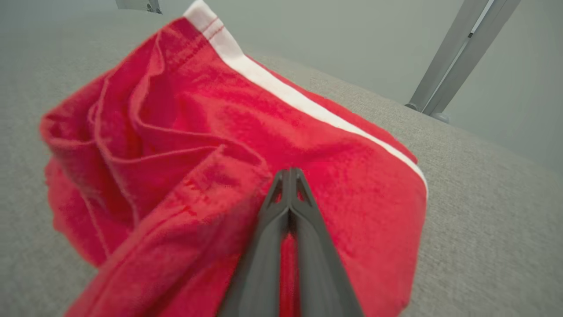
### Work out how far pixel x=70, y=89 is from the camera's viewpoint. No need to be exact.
20 cm

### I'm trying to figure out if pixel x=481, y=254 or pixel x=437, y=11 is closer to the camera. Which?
pixel x=481, y=254

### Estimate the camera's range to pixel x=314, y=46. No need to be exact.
54 cm

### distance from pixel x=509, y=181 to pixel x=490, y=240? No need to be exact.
9 cm

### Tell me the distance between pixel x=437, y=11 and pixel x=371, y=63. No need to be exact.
15 cm

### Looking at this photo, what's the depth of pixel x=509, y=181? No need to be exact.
19 cm

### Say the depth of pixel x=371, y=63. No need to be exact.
49 cm

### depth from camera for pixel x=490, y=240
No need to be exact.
14 cm

